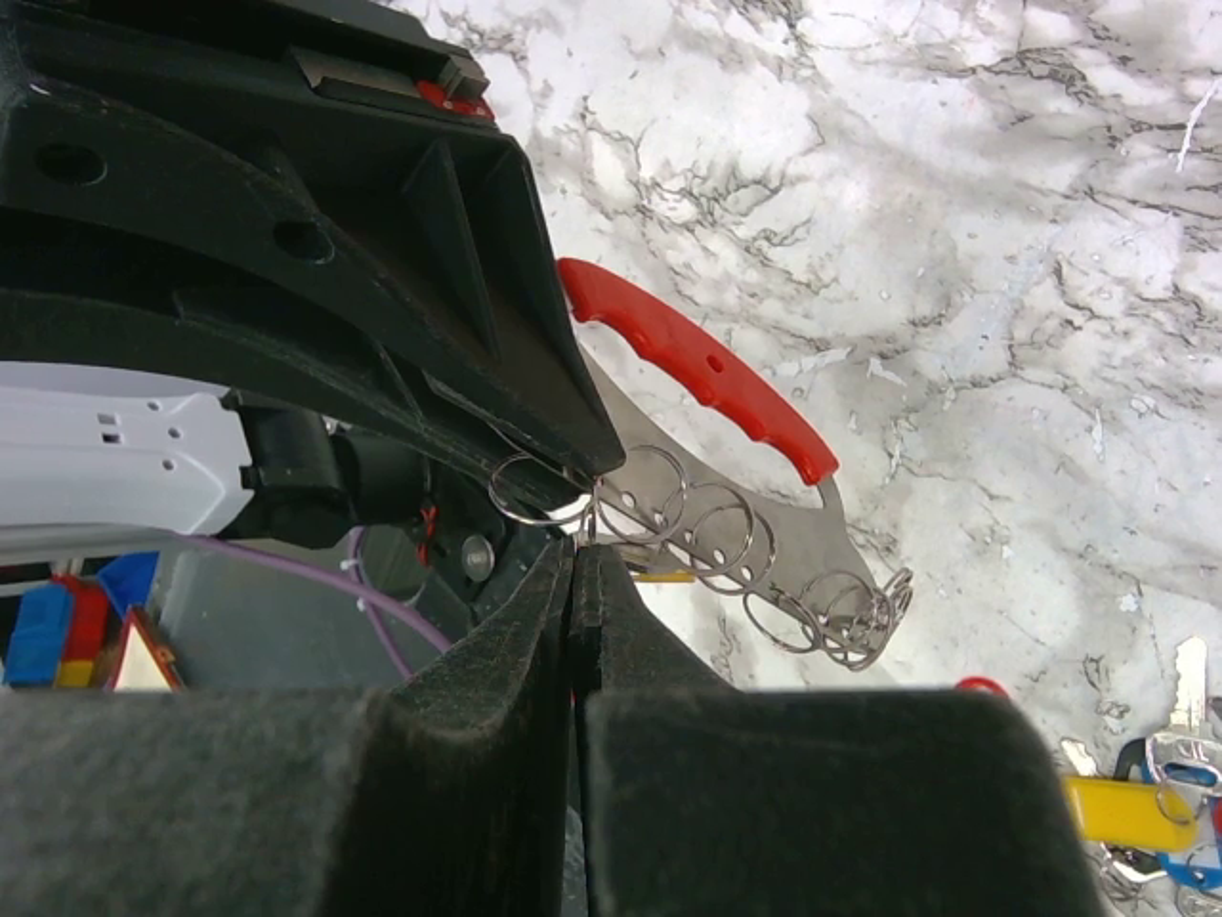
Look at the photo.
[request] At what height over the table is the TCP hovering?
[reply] Roughly 8.6 inches.
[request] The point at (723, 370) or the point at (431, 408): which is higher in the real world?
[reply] The point at (431, 408).
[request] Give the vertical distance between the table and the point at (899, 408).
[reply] Roughly 0.0 inches.
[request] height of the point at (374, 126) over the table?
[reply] Roughly 9.8 inches.
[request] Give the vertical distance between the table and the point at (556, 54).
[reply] Roughly 0.0 inches.
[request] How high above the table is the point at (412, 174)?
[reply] Roughly 9.2 inches.
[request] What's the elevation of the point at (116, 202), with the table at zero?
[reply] Roughly 11.5 inches.
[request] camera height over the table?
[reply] Roughly 13.1 inches.
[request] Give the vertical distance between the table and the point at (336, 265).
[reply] Roughly 10.2 inches.
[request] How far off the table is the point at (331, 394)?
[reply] Roughly 9.7 inches.
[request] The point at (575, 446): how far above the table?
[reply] Roughly 8.3 inches.
